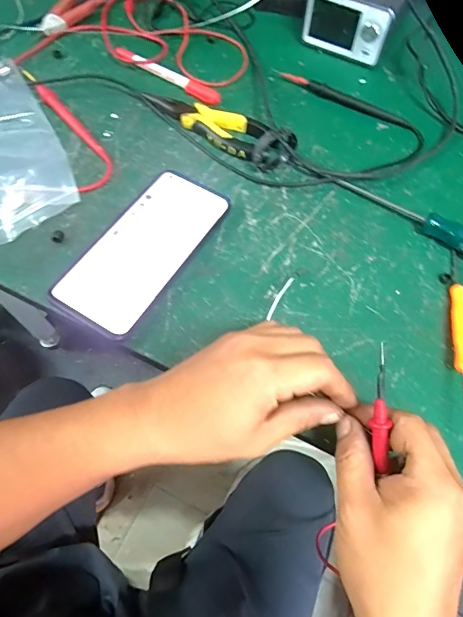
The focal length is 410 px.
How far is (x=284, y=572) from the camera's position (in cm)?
46.0

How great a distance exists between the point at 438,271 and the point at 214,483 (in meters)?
0.85

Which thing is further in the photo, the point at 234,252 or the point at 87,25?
the point at 87,25

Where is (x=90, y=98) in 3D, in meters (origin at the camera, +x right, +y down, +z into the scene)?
(-0.152, -0.228, 0.446)

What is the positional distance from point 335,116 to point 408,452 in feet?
1.22

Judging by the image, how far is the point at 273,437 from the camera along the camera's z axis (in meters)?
0.25

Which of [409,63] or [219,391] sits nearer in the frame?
[219,391]

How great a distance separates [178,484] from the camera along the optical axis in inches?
41.13

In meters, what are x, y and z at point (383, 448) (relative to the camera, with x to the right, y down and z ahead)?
(0.088, 0.080, 0.236)

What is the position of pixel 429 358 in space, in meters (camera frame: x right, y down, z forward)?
(0.158, 0.040, 0.321)

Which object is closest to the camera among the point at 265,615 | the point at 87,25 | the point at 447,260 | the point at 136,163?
the point at 447,260

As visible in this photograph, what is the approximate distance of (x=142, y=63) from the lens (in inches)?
17.87

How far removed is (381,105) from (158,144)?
26.0cm

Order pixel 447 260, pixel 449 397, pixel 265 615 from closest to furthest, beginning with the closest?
pixel 449 397
pixel 447 260
pixel 265 615

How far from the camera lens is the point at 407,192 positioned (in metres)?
0.40

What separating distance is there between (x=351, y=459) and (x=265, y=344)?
3.32 inches

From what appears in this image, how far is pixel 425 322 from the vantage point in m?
0.33

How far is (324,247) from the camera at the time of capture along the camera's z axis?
364mm

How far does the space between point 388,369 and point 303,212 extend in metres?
0.16

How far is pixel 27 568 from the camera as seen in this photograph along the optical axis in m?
0.45

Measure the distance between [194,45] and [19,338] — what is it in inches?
36.48

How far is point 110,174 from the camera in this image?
15.39 inches

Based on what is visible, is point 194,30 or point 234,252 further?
point 194,30
